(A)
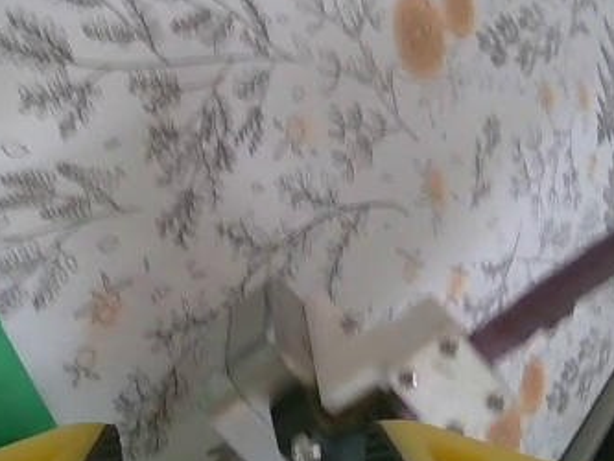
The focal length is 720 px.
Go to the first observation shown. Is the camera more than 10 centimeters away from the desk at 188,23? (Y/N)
Y
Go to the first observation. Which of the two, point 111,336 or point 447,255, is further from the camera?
Point 447,255
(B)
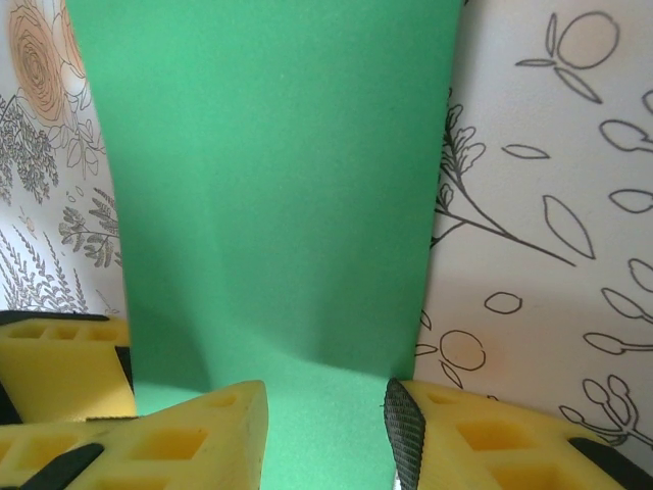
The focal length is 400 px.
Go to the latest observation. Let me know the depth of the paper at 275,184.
Approx. 8.9 centimeters
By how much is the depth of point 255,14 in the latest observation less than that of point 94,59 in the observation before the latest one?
10.9 centimeters
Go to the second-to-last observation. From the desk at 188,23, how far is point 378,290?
Approx. 13.3 centimeters
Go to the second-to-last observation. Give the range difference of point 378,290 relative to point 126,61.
Approx. 9.6 centimeters
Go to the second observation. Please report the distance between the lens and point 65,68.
Approx. 13.4 centimeters
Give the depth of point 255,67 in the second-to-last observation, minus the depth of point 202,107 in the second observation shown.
14.2 centimeters
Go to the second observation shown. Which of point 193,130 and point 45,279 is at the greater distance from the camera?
Point 45,279
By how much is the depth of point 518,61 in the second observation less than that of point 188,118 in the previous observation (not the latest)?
15.6 centimeters
